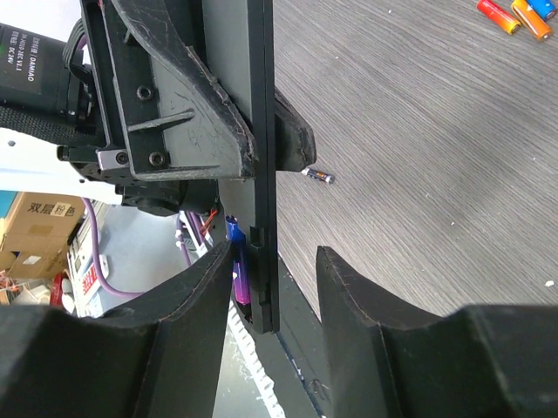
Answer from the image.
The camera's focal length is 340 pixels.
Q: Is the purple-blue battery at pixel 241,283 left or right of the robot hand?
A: left
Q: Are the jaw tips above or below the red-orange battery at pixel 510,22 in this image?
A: below
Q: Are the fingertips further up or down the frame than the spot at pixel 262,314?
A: up
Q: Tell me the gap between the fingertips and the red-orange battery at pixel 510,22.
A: roughly 11.4 in
